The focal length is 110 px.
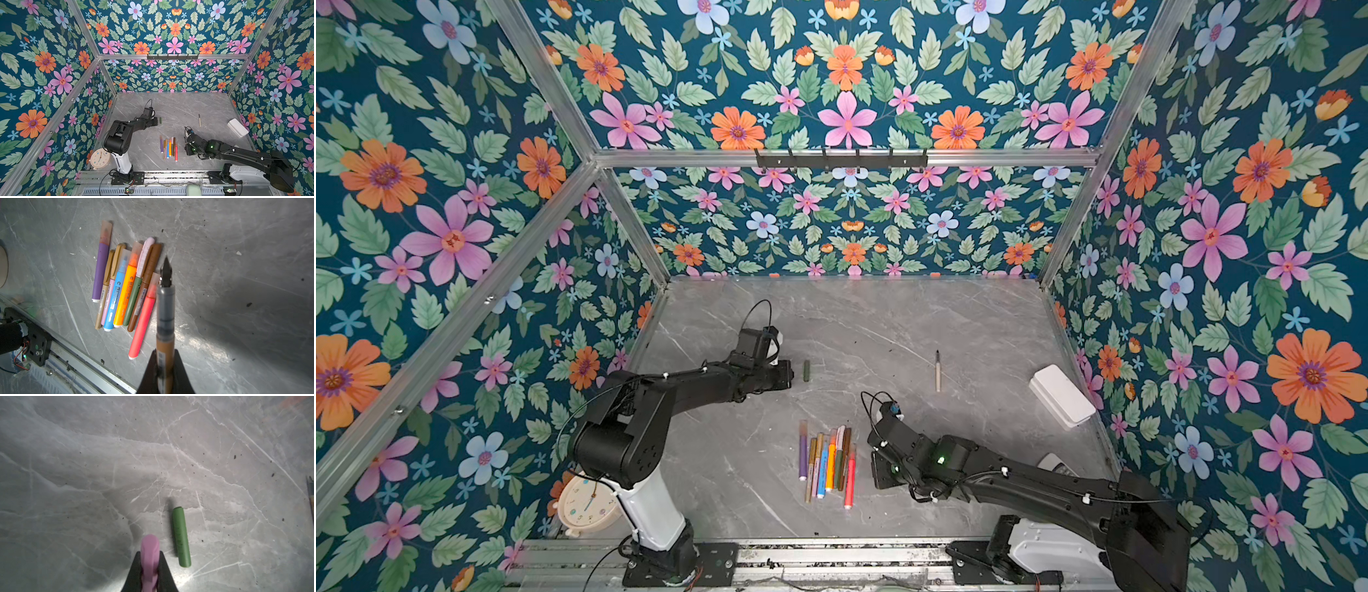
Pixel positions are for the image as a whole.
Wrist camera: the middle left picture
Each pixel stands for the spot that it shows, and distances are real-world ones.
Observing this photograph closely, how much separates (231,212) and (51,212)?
37.1 cm

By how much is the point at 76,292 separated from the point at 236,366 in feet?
0.99

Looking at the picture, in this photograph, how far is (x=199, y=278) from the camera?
0.500ft

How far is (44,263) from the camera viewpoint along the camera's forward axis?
10.31 inches

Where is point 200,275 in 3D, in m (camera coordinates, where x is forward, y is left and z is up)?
(0.152, -0.050, 0.021)

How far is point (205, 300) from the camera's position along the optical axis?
0.491 ft

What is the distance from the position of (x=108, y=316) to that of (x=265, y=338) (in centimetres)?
22.0

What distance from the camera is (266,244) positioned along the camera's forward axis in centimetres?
12.8

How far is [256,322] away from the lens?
0.434ft

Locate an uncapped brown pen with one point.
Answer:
(165, 308)

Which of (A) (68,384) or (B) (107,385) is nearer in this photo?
(B) (107,385)

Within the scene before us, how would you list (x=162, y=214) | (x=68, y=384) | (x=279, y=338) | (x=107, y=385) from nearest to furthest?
(x=279, y=338), (x=162, y=214), (x=107, y=385), (x=68, y=384)

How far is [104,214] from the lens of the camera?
0.668 feet

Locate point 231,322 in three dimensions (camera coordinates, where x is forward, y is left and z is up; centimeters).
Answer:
(14.0, -8.6, -3.6)

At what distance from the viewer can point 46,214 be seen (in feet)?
0.85

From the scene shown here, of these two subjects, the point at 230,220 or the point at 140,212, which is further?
the point at 140,212

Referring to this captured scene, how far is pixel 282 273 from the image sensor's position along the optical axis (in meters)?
0.12

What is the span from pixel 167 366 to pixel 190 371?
0.362ft
